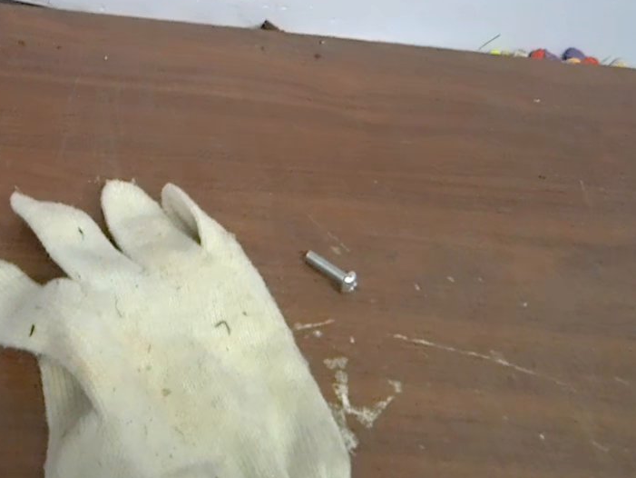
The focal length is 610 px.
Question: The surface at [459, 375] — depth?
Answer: 0.279 metres

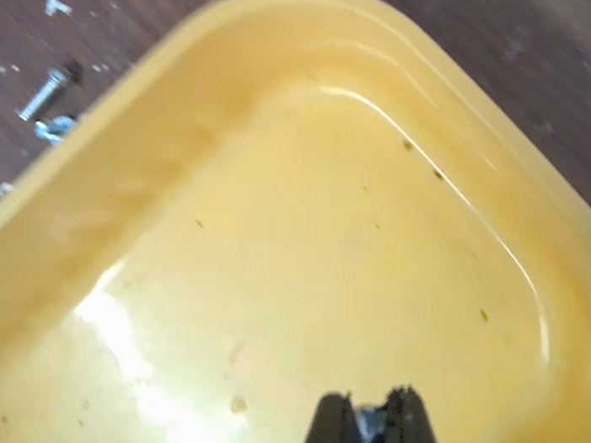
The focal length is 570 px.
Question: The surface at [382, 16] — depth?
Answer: 0.148 metres

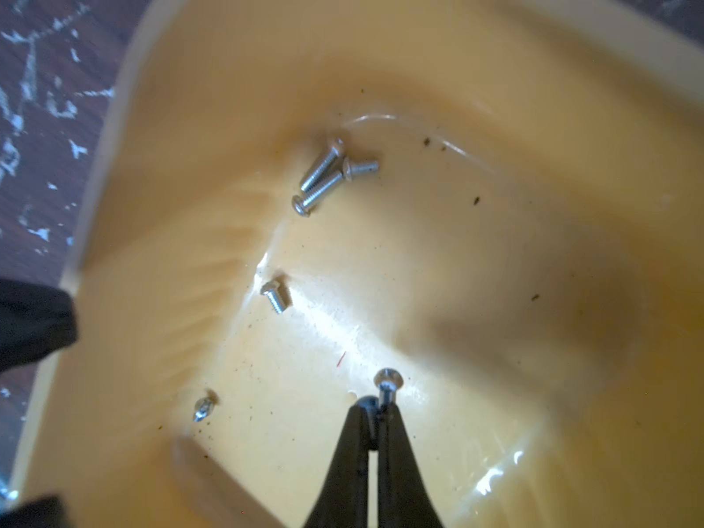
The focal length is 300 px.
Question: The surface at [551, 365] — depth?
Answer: 0.111 metres

